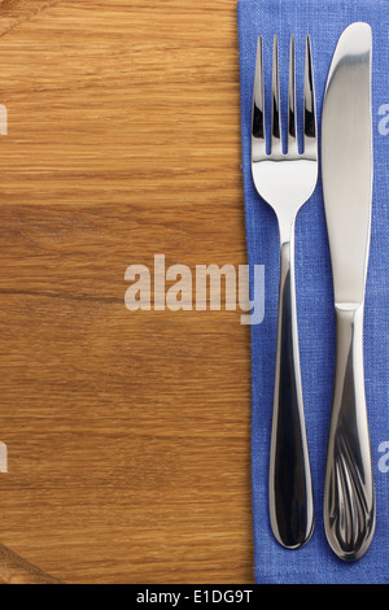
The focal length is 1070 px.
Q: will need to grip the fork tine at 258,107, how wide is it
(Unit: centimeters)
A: 0.4 centimeters
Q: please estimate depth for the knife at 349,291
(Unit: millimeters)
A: 428 millimeters
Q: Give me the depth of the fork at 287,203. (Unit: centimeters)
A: 43.2 centimeters
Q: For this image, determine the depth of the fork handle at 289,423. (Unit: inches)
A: 16.6 inches
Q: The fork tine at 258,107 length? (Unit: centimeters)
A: 5.0 centimeters
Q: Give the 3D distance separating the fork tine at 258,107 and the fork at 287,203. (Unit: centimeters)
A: 4.2 centimeters
